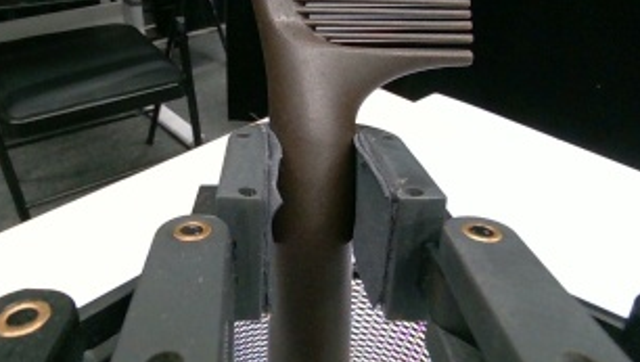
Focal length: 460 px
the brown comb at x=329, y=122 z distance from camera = 10.0 cm
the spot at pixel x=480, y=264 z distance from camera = 6.8 cm
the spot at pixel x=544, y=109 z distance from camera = 99.2 cm
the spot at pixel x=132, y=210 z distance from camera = 33.1 cm
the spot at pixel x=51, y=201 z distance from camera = 120.7 cm
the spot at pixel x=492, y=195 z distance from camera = 35.4 cm
